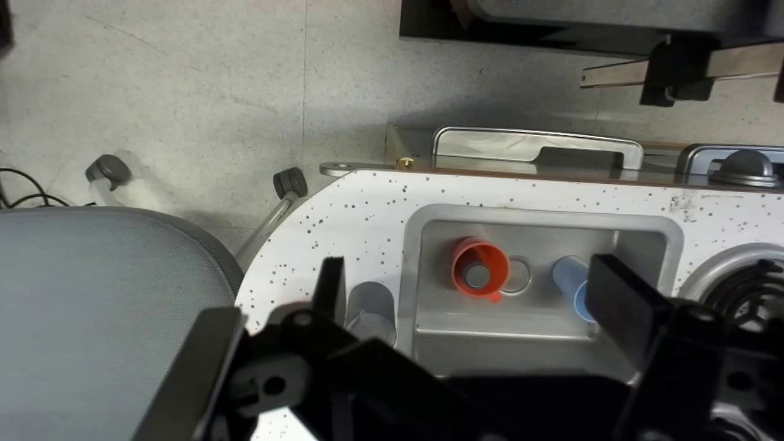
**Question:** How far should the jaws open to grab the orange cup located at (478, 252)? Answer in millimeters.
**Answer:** 57 millimeters

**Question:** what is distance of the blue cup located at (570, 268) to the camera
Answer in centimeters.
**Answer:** Roughly 45.8 centimeters from the viewpoint.

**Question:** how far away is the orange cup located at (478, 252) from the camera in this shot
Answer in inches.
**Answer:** Looks like 17.6 inches.

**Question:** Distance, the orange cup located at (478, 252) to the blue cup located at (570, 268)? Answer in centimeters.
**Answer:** About 9.9 centimeters.

